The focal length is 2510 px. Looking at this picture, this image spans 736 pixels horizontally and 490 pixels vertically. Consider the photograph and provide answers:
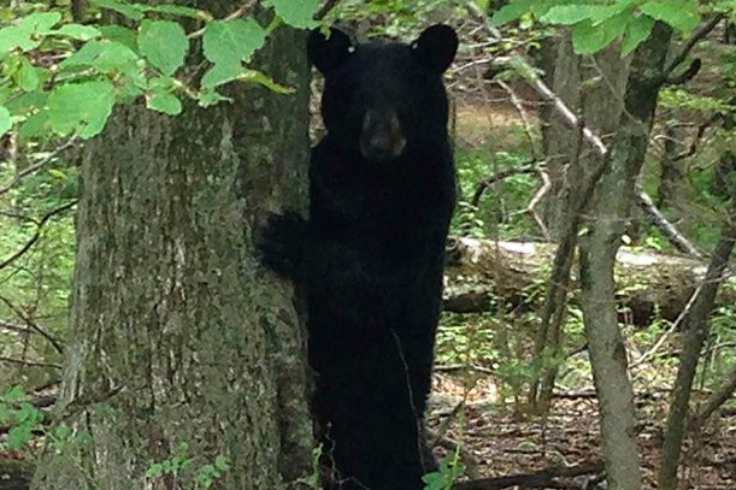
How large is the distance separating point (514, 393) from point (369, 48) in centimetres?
492

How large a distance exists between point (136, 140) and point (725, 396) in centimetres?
406

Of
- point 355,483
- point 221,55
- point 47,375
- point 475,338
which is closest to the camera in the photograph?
point 221,55

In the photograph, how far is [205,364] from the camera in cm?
746

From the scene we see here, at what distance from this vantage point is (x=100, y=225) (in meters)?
7.62

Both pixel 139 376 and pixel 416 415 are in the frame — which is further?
pixel 416 415

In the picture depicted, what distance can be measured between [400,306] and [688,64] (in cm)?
425

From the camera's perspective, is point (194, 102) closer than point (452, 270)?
Yes

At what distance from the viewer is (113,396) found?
7504mm

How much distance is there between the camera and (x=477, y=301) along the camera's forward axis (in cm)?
1588

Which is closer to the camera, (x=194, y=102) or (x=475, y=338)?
(x=194, y=102)

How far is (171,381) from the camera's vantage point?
7443mm

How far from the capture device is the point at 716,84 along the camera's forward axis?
40.3ft

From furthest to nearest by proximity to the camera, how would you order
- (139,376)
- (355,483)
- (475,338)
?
(475,338) > (355,483) > (139,376)

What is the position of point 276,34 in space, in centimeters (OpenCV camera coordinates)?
(-29, -66, 791)

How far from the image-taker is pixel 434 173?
9.09 metres

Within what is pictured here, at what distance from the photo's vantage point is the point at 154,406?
7455 millimetres

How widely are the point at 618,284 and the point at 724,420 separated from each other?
91.4 inches

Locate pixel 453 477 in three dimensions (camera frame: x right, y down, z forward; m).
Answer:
(0.24, 0.66, 7.07)

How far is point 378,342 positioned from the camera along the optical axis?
923cm

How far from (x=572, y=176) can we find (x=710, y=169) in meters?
1.05

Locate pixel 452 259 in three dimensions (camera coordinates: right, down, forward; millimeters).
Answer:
(534, 91, 15884)

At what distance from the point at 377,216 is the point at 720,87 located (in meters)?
3.75
